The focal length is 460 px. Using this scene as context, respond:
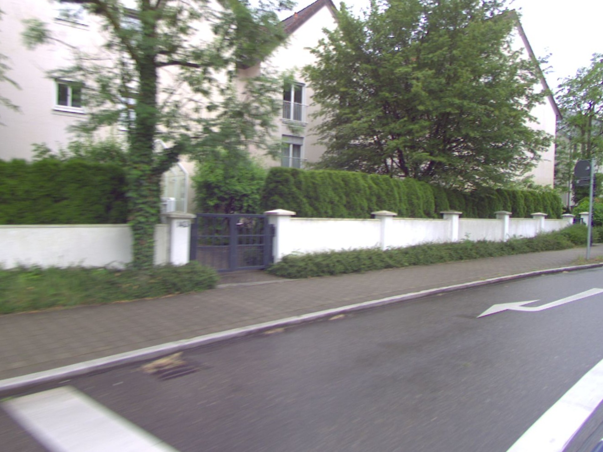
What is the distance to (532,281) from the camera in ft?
36.2

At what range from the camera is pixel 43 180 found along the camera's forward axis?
7.22 m

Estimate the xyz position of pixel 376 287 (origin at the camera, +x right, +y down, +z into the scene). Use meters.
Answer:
(1.38, 1.11, 8.80)

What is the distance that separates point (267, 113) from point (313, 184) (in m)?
3.69

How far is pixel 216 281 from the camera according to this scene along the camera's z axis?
8085 mm

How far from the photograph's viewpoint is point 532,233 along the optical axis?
67.8 ft

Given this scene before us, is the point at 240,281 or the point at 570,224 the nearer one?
the point at 240,281

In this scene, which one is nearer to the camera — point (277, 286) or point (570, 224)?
point (277, 286)

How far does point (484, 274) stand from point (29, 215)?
9669mm

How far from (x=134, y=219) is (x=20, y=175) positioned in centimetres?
198

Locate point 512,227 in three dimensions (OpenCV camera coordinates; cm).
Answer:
(822, 4, 1904)

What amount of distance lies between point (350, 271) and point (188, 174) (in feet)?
19.8

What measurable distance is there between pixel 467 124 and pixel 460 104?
1.60 m

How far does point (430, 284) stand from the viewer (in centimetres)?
953

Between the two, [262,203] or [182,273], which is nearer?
[182,273]

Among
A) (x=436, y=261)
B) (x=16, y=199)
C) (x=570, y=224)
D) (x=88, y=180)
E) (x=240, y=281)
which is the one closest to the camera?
(x=16, y=199)

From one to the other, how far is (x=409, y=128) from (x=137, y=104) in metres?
11.1

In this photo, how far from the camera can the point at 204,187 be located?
13604mm

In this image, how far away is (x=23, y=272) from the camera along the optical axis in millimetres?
6623

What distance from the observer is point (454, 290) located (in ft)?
31.1

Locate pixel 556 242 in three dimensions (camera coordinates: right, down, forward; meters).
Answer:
(10.11, 0.62, 19.60)

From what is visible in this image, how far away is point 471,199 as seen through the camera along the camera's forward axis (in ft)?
57.2

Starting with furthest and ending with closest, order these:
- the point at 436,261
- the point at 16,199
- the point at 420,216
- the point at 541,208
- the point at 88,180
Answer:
1. the point at 541,208
2. the point at 420,216
3. the point at 436,261
4. the point at 88,180
5. the point at 16,199
